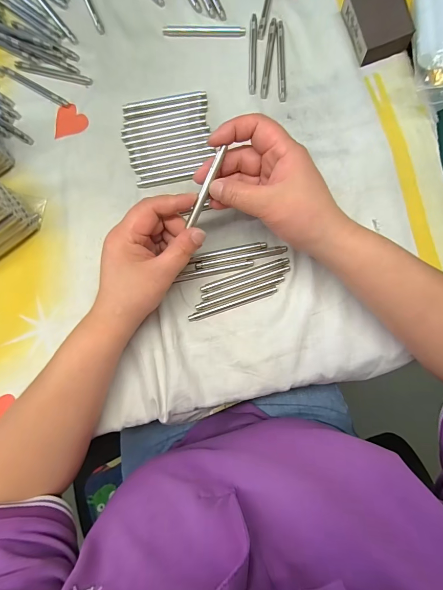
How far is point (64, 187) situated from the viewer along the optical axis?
0.34 m

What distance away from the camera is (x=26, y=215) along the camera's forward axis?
12.58 inches

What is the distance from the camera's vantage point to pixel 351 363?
0.31 m

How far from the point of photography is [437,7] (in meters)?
0.32

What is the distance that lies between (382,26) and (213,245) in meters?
0.28

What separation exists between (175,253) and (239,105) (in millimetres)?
203

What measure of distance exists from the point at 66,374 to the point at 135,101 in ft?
0.98

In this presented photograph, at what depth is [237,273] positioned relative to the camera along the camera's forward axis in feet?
1.05

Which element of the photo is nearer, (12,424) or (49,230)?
(12,424)

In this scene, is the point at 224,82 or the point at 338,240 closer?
the point at 338,240

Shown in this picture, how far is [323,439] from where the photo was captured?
0.888ft

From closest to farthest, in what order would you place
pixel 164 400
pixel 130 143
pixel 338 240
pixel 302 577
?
pixel 302 577 → pixel 338 240 → pixel 164 400 → pixel 130 143

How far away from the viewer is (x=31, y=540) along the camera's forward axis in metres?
0.23

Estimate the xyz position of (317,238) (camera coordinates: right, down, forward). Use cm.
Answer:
(7.7, -4.5, 25.0)

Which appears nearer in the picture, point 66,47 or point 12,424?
point 12,424

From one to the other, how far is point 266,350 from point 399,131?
10.58 inches

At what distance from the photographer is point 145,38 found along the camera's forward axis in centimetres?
36.0

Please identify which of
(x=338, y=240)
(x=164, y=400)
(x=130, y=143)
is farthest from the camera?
(x=130, y=143)

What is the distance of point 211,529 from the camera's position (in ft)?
0.71

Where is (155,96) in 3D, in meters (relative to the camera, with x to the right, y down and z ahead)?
(-0.075, -0.224, 0.351)

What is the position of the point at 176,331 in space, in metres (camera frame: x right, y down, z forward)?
(-0.045, 0.037, 0.314)

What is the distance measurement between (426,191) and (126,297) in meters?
0.32

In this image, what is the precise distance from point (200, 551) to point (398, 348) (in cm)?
24.2
